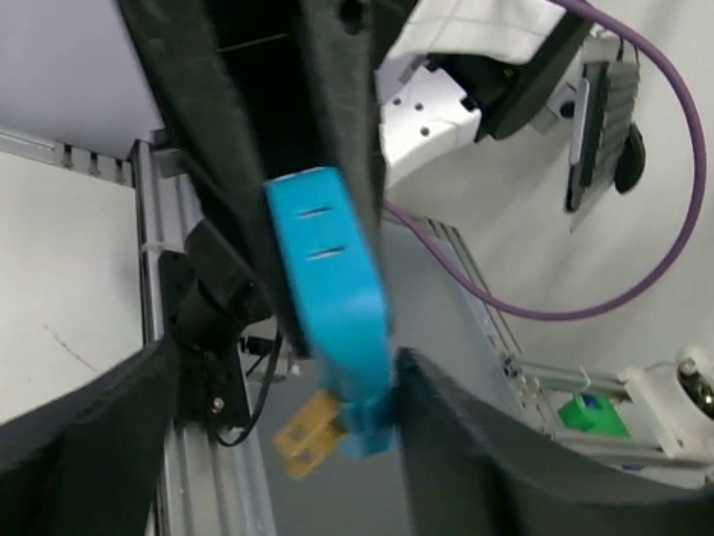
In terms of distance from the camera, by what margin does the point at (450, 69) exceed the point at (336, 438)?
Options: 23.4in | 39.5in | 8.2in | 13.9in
13.9in
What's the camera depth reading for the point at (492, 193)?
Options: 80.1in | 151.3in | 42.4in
42.4in
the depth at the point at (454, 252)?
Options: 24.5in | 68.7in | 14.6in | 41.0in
41.0in
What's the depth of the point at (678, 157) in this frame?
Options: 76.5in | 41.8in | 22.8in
41.8in
